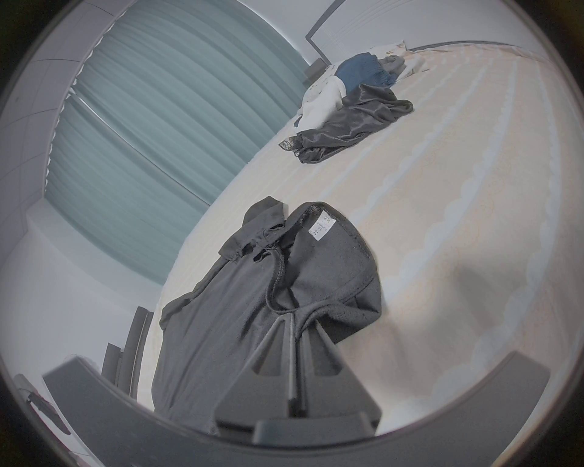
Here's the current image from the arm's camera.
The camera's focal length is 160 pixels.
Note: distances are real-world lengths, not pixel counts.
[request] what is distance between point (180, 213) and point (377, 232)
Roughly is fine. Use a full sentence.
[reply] A string stretched from point (180, 213) to point (377, 232) would measure 1916 mm.
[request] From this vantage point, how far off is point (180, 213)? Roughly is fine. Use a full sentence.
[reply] Relative to the camera, point (180, 213) sits at a depth of 1521 mm.
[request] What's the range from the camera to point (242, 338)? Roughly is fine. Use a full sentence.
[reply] The camera sees point (242, 338) at a depth of 152 mm.
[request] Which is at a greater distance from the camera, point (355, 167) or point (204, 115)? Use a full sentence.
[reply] Looking at point (355, 167) and point (204, 115), the one further back is point (204, 115).
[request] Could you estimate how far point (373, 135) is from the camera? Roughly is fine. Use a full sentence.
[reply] The distance from the camera to point (373, 135) comes out to 218 mm.
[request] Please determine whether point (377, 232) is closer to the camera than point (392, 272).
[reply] no
